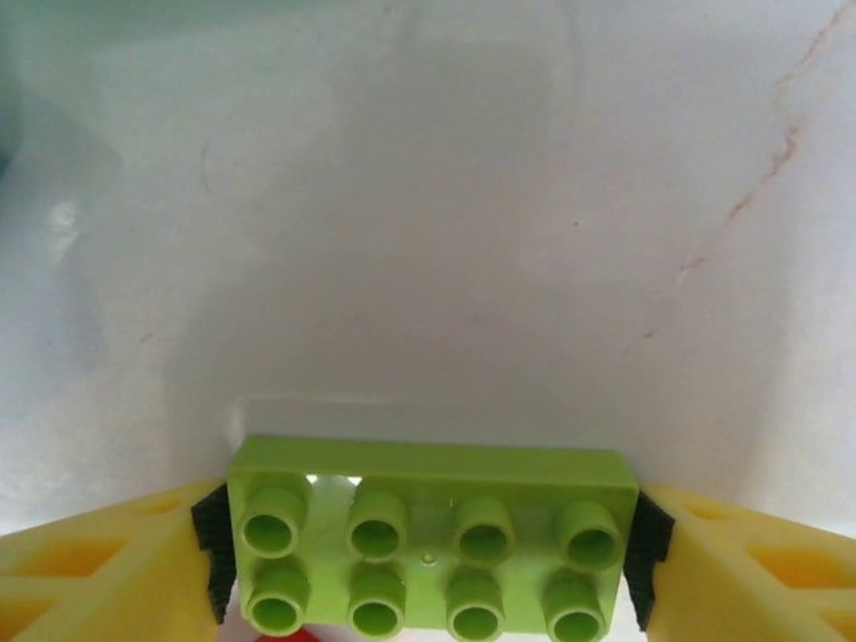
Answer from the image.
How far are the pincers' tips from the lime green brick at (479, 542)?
0.014 m

